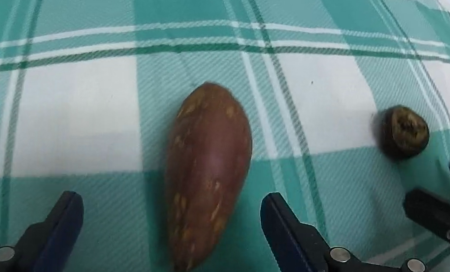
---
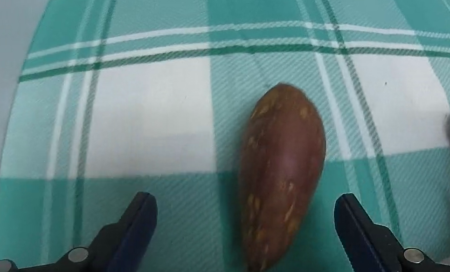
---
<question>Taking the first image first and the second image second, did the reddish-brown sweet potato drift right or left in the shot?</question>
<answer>right</answer>
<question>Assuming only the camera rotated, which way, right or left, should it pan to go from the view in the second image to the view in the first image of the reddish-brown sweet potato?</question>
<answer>right</answer>
